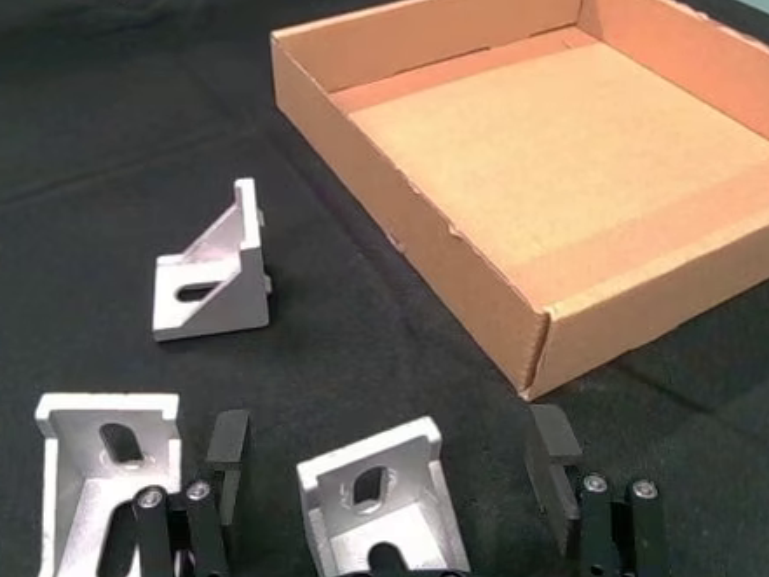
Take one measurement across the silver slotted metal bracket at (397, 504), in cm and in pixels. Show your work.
Real span ≈ 3.6 cm
Opposite edges: (306, 524), (449, 493)
Span in pixels = √((449 - 306)² + (524 - 493)²) = 146 px
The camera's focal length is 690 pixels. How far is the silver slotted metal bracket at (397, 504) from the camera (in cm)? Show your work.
Distance from the camera = focal length · real span / span in pixels = 690 · 3.6 / 146 = 17.0 cm
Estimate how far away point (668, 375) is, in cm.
22.6
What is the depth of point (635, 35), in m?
0.381
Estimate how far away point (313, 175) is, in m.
0.308
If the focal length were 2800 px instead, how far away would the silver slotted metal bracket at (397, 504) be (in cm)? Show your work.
Distance from the camera = focal length · real span / span in pixels = 2800 · 3.6 / 146 = 69.0 cm
